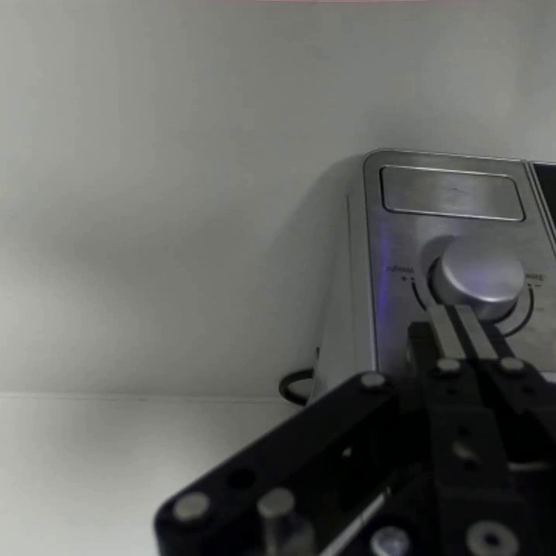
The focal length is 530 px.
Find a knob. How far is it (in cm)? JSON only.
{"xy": [478, 272], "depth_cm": 18.1}
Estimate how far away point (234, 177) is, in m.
0.257
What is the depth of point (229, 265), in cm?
31.1
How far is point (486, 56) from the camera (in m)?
0.210
